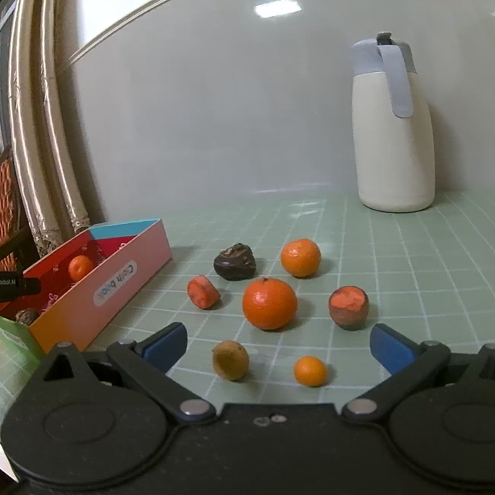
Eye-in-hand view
Prompt: Give me the width of the dark fruit at 234,261, please. Measure in mm. Number only.
Response: 44

Prompt: Which lies at the greater depth: the box or the white jug?
Response: white jug

Prompt: Which object, the brown fruit at 230,360 or the dark fruit at 234,261, has more distance to the camera?
Response: dark fruit

